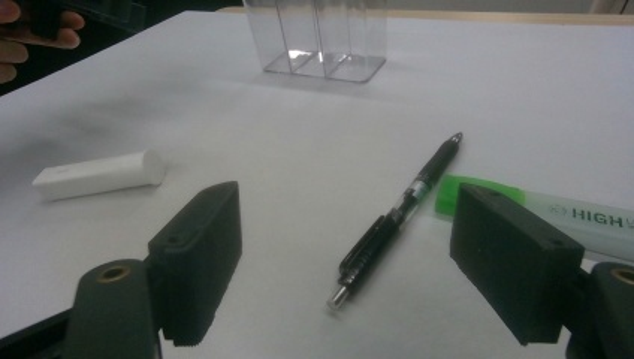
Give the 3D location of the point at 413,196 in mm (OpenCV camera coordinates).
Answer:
(57, 9, 190)

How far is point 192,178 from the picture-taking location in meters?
0.243

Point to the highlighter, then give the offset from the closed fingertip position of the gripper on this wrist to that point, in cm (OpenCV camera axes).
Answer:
(568, 217), offset (11.4, 1.0, 4.3)

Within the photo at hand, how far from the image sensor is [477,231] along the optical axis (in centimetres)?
8.7

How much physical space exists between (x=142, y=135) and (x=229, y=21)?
30.5cm

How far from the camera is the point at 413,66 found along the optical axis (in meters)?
0.321

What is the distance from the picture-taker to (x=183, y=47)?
0.459 metres

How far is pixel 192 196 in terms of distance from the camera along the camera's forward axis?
230 mm

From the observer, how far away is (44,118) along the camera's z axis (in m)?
0.355

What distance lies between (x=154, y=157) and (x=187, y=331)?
203 millimetres

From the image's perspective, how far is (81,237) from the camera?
21.6 cm

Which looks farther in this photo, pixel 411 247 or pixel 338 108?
pixel 338 108

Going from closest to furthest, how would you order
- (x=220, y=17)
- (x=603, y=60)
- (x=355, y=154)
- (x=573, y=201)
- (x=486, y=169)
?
1. (x=573, y=201)
2. (x=486, y=169)
3. (x=355, y=154)
4. (x=603, y=60)
5. (x=220, y=17)

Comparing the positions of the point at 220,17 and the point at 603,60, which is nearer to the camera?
the point at 603,60

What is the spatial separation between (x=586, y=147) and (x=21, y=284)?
1.188 feet

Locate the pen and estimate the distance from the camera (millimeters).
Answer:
(401, 208), 186 millimeters

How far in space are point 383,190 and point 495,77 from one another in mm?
171

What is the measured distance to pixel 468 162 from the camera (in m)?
0.214

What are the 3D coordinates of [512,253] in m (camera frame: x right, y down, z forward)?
(0.045, 0.017, 0.074)
